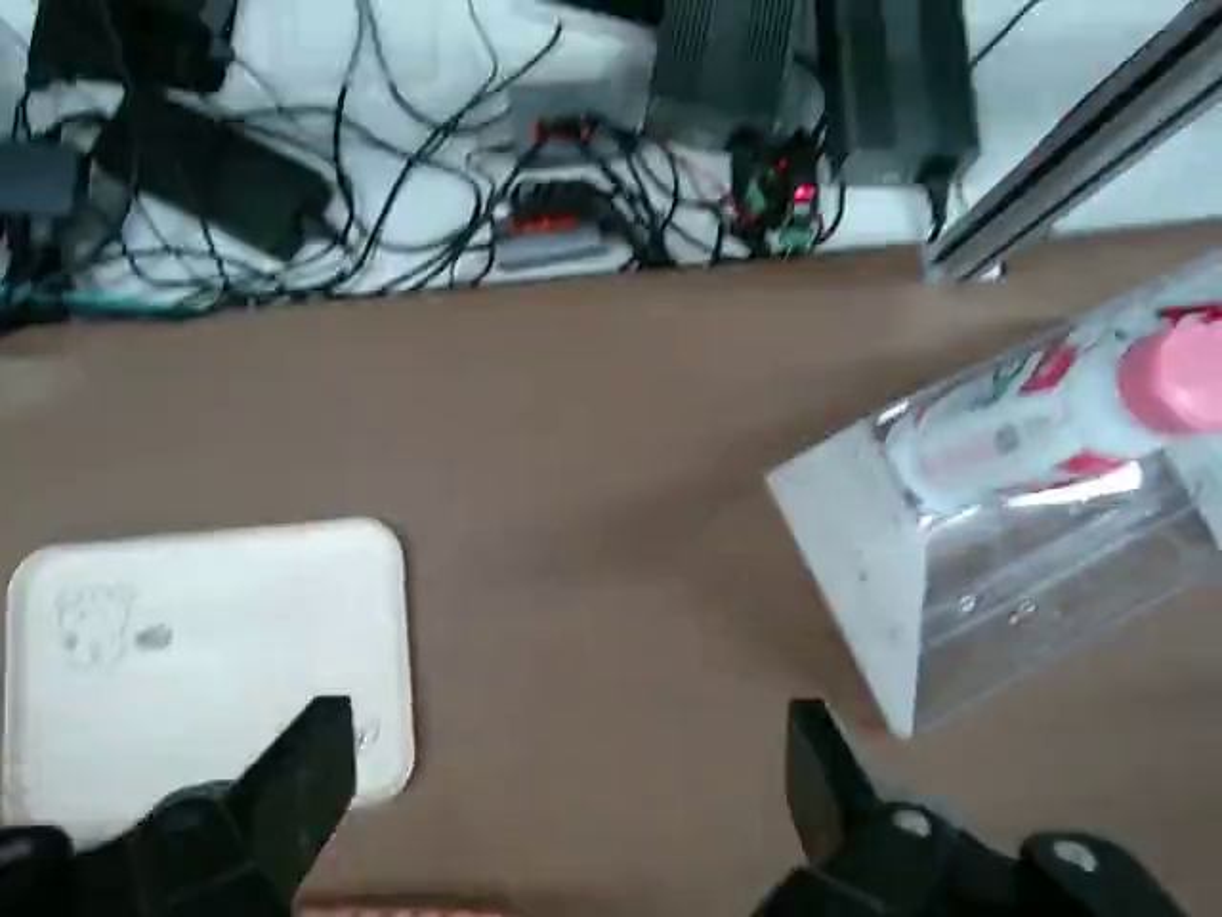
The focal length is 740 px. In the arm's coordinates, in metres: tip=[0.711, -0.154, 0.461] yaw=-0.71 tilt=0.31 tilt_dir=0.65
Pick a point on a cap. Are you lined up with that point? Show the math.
Cap: at (1173, 367)
Spot straight below the gripper: (576, 631)
Error right in the picture ≈ 0.206 m
Error up in the picture ≈ 0.102 m
Picture right, in the arm's axes = (cos(yaw), sin(yaw)) = (cos(-0.71), sin(-0.71)) = (0.758, -0.652)
Picture up, in the arm's axes = (-sin(yaw), cos(yaw)) = (0.652, 0.758)
Move = error right × picture right + error up × picture up = 0.206 × (0.758, -0.652) + 0.102 × (0.652, 0.758) = (0.223, -0.057) m
Goal = tip + move = (0.711, -0.154) + (0.223, -0.057) = (0.934, -0.211) m
Distance to move = √(0.223² + (-0.057)²) = 0.230 m
Lined up (within 0.02 m)? 0.230 ≥ 0.02, so no
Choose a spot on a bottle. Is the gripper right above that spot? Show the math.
Bottle: at (1066, 411)
Spot straight below the gripper: (576, 631)
Error right in the picture ≈ 0.195 m
Error up in the picture ≈ 0.097 m
Picture right, in the arm's axes = (cos(yaw), sin(yaw)) = (cos(-0.71), sin(-0.71)) = (0.758, -0.652)
Picture up, in the arm's axes = (-sin(yaw), cos(yaw)) = (0.652, 0.758)
Move = error right × picture right + error up × picture up = 0.195 × (0.758, -0.652) + 0.097 × (0.652, 0.758) = (0.211, -0.054) m
Goal = tip + move = (0.711, -0.154) + (0.211, -0.054) = (0.922, -0.208) m
Distance to move = √(0.211² + (-0.054)²) = 0.218 m
Lined up (within 0.02 m)? 0.218 ≥ 0.02, so no
